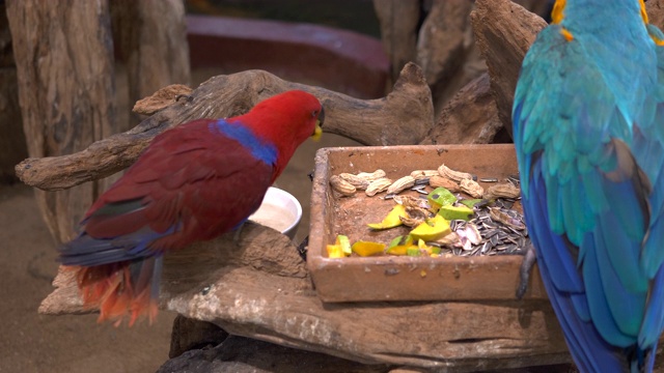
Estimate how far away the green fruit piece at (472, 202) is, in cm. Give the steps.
Edge pixels: (458, 201), (481, 202)
True size ≈ 2.6 cm
Size in the image = sqrt((481 - 458)^2 + (202 - 201)^2) = 23 px
Focal length ≈ 1630 px
Depth = focal length * true size / size in the image = 1630 * 2.6 / 23 = 184.3 cm
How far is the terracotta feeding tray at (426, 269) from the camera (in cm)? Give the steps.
Edge pixels: (306, 257), (521, 257)
True size ≈ 22.8 cm
Size in the image = 521 - 306 = 215 px
Depth = focal length * true size / size in the image = 1630 * 22.8 / 215 = 172.9 cm
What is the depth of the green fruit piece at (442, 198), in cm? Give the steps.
Edge pixels: (433, 189), (452, 205)
True size ≈ 2.8 cm
Size in the image = sqrt((452 - 433)^2 + (205 - 189)^2) = 25 px
Depth = focal length * true size / size in the image = 1630 * 2.8 / 25 = 182.6 cm
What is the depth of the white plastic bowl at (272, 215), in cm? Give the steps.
Edge pixels: (249, 216), (294, 235)
True size ≈ 6.3 cm
Size in the image = sqrt((294 - 249)^2 + (235 - 216)^2) = 49 px
Depth = focal length * true size / size in the image = 1630 * 6.3 / 49 = 209.6 cm
